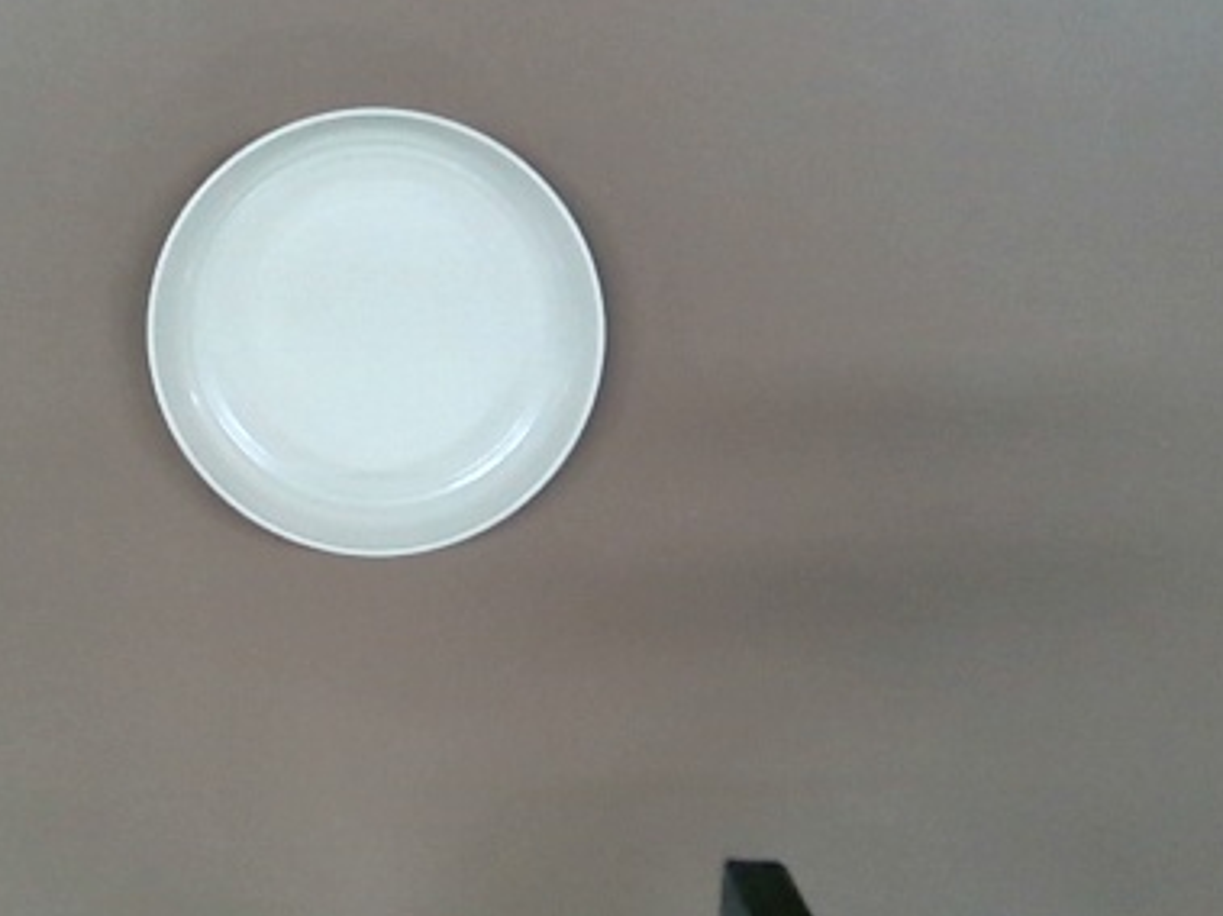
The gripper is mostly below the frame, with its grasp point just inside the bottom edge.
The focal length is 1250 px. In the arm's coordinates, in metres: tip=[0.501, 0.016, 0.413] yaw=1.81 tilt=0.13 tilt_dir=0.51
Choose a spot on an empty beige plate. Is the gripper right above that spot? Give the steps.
Empty beige plate: at (379, 333)
Going straight down, the gripper lands at: (380, 345)
Error right in the picture ≈ -0.001 m
Error up in the picture ≈ 0.005 m
Picture right, in the arm's axes = (cos(yaw), sin(yaw)) = (cos(1.81), sin(1.81)) = (-0.237, 0.972)
Picture up, in the arm's axes = (-sin(yaw), cos(yaw)) = (-0.972, -0.237)
Move = error right * picture right + error up * picture up = -0.001 * (-0.237, 0.972) + 0.005 * (-0.972, -0.237) = (-0.005, -0.002) m
Goal = tip + move = (0.501, 0.016) + (-0.005, -0.002) = (0.496, 0.014) m
Distance to move = sqrt((-0.005)^2 + (-0.002)^2) = 0.005 m
Lined up (within 0.02 m)? 0.005 < 0.02, so yes
